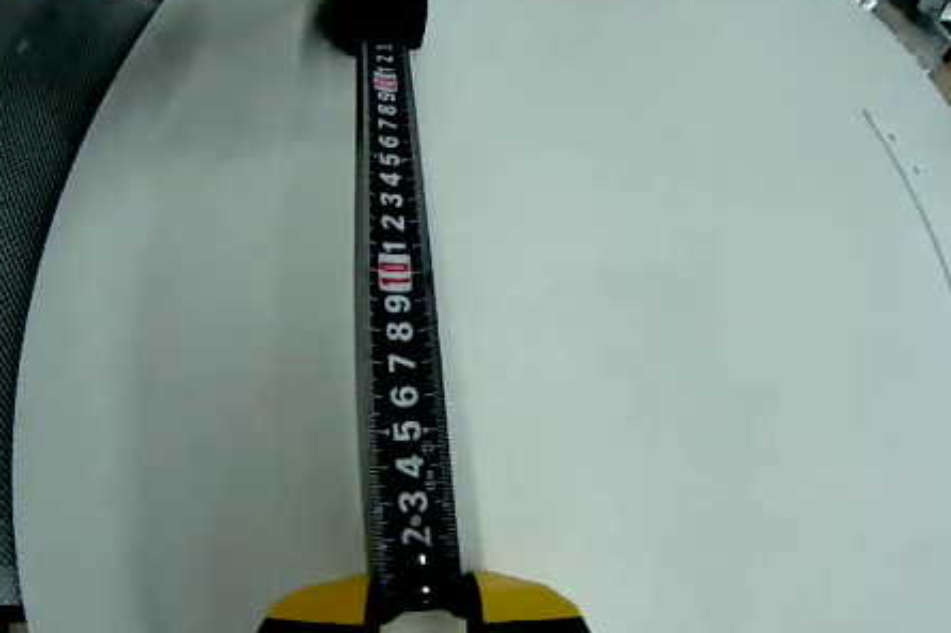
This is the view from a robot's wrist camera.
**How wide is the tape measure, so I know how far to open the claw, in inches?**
0.9 inches

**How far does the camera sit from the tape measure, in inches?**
4.8 inches

